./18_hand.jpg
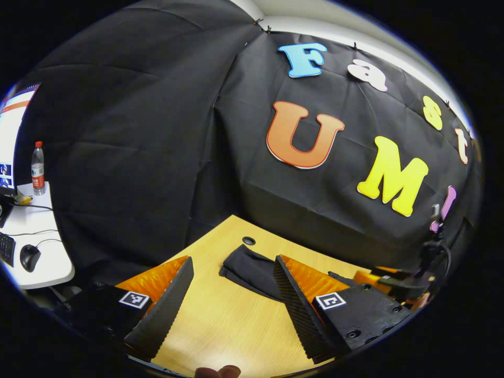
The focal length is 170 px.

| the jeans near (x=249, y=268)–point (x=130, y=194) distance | 55.0cm |
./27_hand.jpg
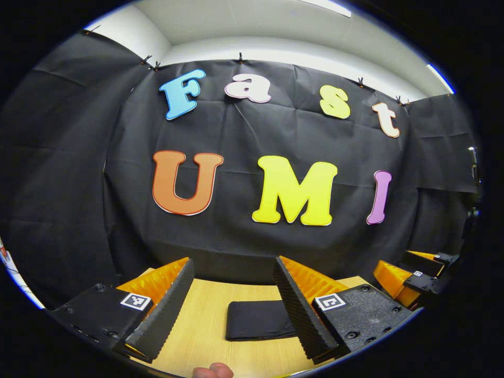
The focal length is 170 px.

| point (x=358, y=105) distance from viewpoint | 67.0cm |
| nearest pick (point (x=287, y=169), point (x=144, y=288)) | point (x=144, y=288) |
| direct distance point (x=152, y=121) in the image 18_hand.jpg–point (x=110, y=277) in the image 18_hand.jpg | 92.5cm |
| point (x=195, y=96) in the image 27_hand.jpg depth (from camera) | 61.7cm |
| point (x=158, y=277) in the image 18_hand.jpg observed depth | 8.9cm |
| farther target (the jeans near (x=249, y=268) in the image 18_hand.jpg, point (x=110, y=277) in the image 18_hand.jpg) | point (x=110, y=277) in the image 18_hand.jpg |
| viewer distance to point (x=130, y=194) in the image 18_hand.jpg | 54.5cm |
